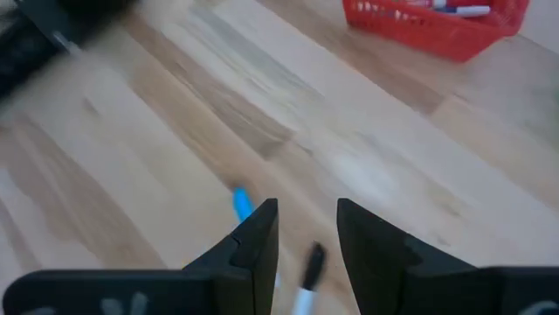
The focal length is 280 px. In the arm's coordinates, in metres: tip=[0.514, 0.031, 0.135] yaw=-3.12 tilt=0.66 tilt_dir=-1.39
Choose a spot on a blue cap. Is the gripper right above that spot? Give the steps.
Blue cap: pixel (243, 206)
Spot straight below the gripper: (313, 227)
Offset right in the image ≈ -0.063 m
Offset up in the image ≈ 0.019 m
Image right, in the arm's axes = (cos(yaw), sin(yaw)) = (cos(-3.12), sin(-3.12)) = (-1.000, -0.022)
Image up, in the arm's axes = (-sin(yaw), cos(yaw)) = (0.022, -1.000)
Move = offset right × image right + offset up × image up = -0.063 × (-1.000, -0.022) + 0.019 × (0.022, -1.000) = (0.063, -0.018) m
Goal = tip + move = (0.514, 0.031) + (0.063, -0.018) = (0.577, 0.013) m
Distance to move = √(0.063² + (-0.018)²) = 0.066 m
Lined up (within 0.02 m)? 0.066 ≥ 0.02, so no
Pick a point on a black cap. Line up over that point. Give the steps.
Black cap: pixel (313, 261)
Spot straight below the gripper: (313, 227)
Offset right in the image ≈ -0.001 m
Offset up in the image ≈ -0.028 m
Image right, in the arm's axes = (cos(yaw), sin(yaw)) = (cos(-3.12), sin(-3.12)) = (-1.000, -0.022)
Image up, in the arm's axes = (-sin(yaw), cos(yaw)) = (0.022, -1.000)
Move = offset right × image right + offset up × image up = -0.001 × (-1.000, -0.022) + (-0.028) × (0.022, -1.000) = (0.000, 0.028) m
Goal = tip + move = (0.514, 0.031) + (0.000, 0.028) = (0.514, 0.059) m
Distance to move = √(0.000² + 0.028²) = 0.028 m
Lined up before the move (within 0.02 m)? 0.028 ≥ 0.02, so no
